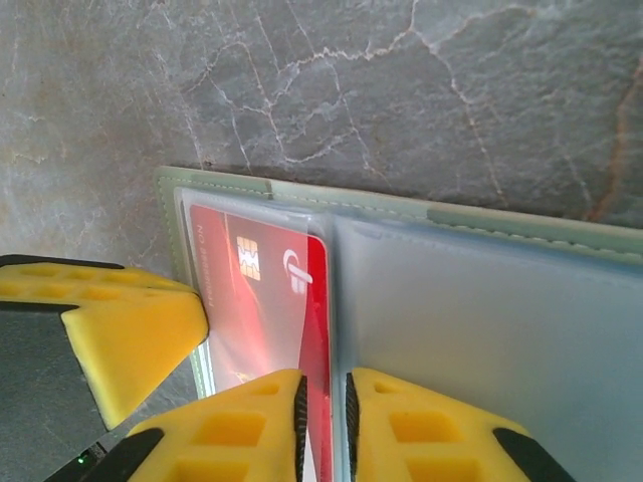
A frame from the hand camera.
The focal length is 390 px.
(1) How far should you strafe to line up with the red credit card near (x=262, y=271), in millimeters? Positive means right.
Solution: -18
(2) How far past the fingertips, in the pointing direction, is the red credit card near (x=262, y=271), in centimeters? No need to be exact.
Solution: 3
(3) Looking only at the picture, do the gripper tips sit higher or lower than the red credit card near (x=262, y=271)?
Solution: lower
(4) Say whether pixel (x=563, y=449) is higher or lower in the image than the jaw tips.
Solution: lower
